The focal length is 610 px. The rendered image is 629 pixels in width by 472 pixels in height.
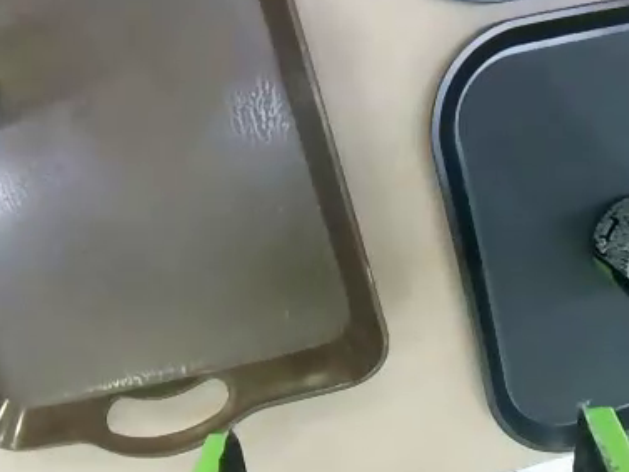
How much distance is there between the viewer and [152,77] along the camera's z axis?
1.014 feet

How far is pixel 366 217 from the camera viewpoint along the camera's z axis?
326mm

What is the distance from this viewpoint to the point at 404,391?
1.165 feet

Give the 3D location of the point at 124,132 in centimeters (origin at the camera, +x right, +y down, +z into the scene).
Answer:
(-10.4, -5.7, 31.8)

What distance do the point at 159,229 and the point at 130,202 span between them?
0.02 m

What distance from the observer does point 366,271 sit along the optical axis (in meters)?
0.32

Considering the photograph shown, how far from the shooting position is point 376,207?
32.4 cm

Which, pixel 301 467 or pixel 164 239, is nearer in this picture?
pixel 164 239

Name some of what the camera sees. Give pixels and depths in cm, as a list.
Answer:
- brown tray (164,261): 33.8 cm

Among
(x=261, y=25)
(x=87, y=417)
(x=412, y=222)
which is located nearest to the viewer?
(x=261, y=25)

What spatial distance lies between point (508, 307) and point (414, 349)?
6.0 centimetres

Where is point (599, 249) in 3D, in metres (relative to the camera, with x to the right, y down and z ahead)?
(0.156, 0.007, 0.306)

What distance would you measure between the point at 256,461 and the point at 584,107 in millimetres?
295

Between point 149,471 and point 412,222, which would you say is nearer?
point 412,222

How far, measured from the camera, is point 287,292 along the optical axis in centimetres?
33.9

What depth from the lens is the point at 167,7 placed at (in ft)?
0.98

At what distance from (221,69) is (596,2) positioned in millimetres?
204

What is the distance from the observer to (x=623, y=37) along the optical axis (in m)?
0.29
